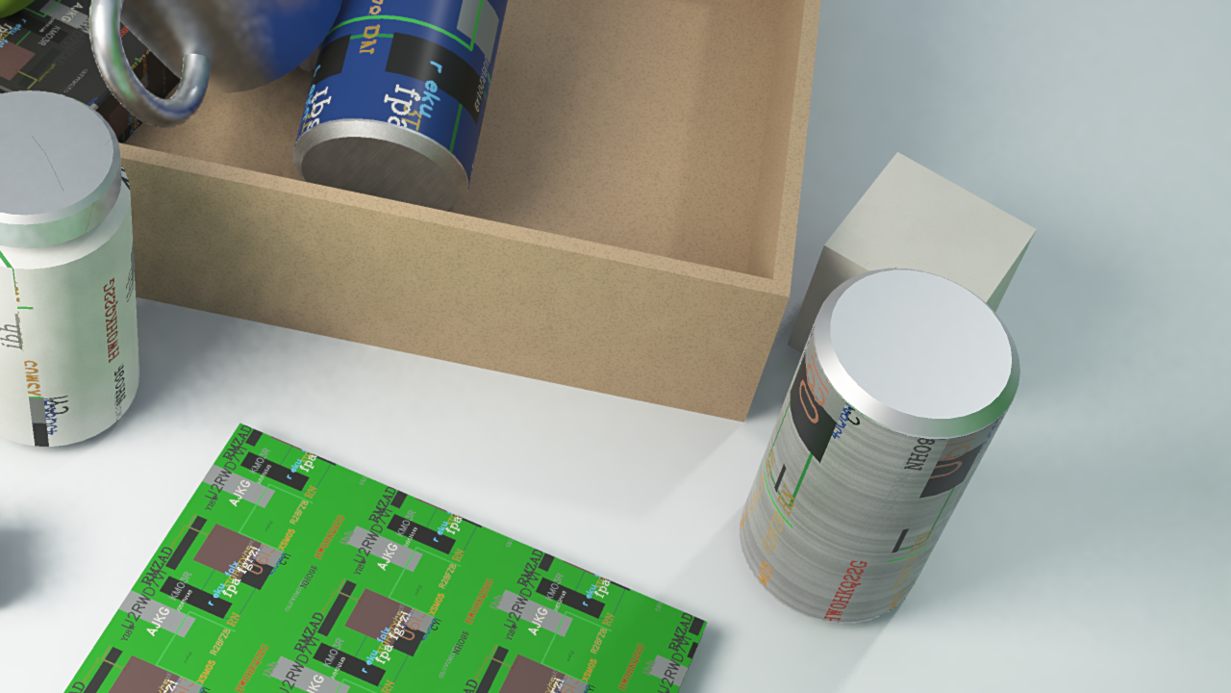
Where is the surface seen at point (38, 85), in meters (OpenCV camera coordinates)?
(-0.213, -0.097, 0.740)

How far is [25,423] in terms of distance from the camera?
2.206ft

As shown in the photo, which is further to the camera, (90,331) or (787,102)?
(787,102)

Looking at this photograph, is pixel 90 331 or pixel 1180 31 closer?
pixel 90 331

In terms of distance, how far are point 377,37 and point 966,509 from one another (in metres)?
0.277

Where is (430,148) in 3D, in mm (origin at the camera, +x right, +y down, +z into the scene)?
(-67, -71, 721)

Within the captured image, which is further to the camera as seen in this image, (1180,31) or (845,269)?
(1180,31)

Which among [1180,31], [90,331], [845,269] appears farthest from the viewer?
[1180,31]

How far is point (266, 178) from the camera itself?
2.234 ft

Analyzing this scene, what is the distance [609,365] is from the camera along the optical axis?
2.390 feet

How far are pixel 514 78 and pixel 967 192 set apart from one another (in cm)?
19.9

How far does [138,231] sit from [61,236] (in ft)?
0.331

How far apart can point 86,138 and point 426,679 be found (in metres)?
0.203

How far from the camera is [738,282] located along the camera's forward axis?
2.250ft

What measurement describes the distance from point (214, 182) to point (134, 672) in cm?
16.6

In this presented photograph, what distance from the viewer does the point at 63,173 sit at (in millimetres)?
607

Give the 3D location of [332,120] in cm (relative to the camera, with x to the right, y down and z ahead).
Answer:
(-10.2, -8.1, 71.9)

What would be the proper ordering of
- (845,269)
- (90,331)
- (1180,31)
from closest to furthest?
1. (90,331)
2. (845,269)
3. (1180,31)

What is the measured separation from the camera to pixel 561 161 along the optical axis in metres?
0.805

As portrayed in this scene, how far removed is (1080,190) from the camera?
2.777 ft

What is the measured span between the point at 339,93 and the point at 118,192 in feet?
0.407

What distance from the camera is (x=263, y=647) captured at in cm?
64.7

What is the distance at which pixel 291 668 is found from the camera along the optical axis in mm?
644
